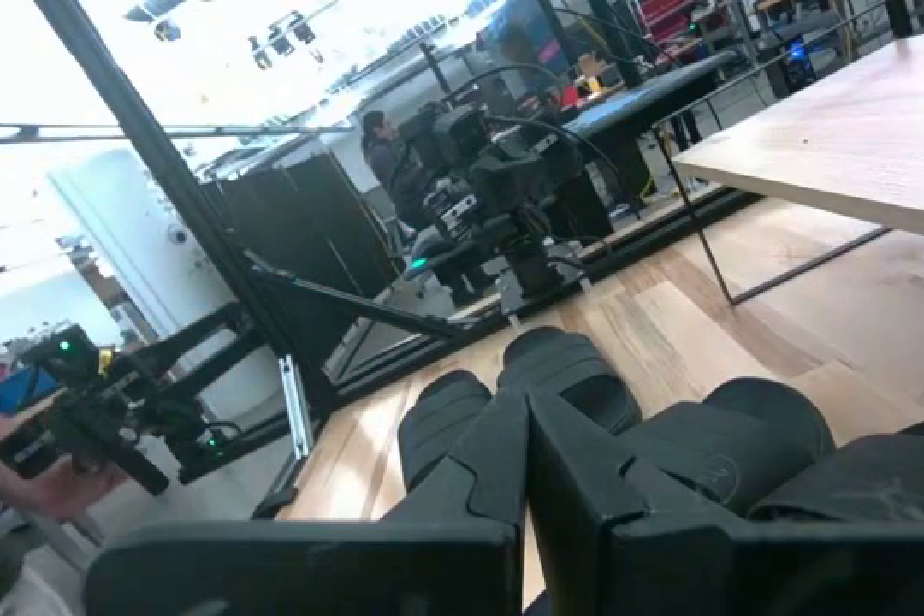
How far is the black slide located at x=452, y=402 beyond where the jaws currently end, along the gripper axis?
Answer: 354 mm.
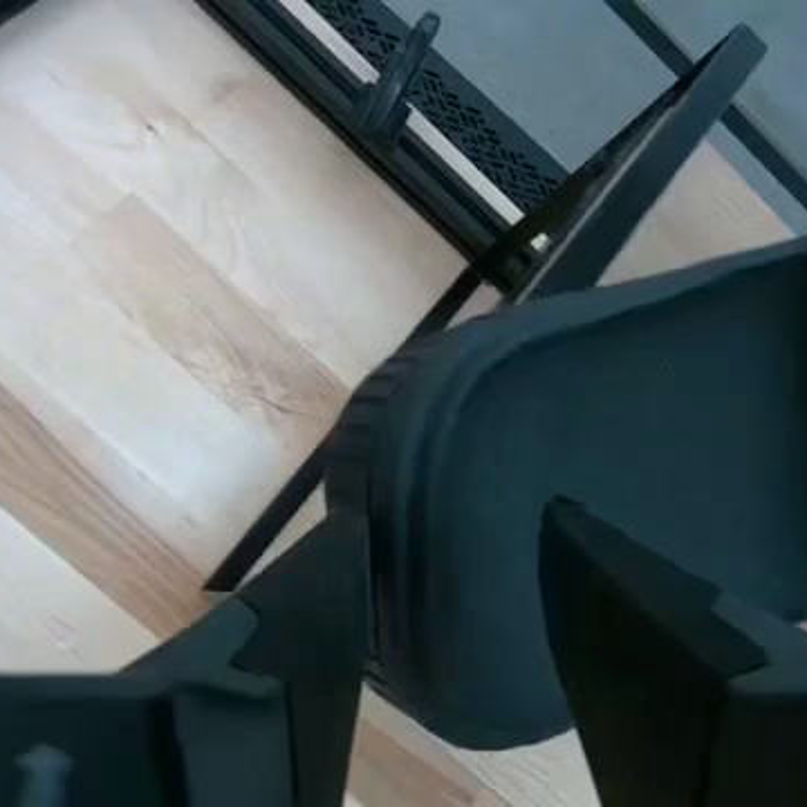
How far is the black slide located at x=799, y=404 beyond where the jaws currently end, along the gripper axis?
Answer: 59 mm.
